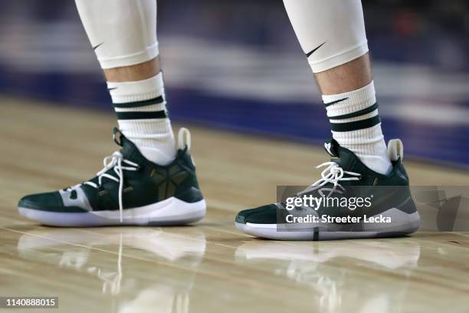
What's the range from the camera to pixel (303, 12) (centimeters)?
235.4 cm

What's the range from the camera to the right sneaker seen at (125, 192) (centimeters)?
253.6 cm

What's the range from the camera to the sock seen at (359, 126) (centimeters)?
240.2 cm

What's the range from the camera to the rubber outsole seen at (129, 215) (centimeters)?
254.2 cm

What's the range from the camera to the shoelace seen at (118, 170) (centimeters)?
253.5 cm

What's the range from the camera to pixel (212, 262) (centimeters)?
226.8 cm

